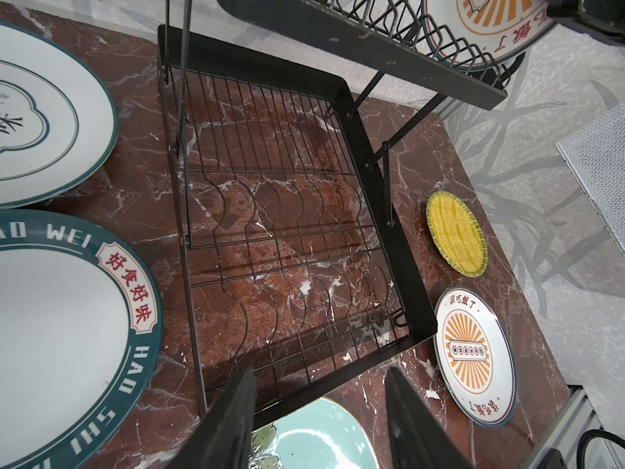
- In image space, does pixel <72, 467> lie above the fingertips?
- No.
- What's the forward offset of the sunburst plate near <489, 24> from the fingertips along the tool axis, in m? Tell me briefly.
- Roughly 0.229 m ahead of the tips.
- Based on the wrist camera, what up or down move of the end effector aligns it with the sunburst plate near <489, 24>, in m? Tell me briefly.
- 0.139 m up.
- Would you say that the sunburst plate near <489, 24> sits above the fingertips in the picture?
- Yes.
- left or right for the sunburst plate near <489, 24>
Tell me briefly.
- Hmm, right.
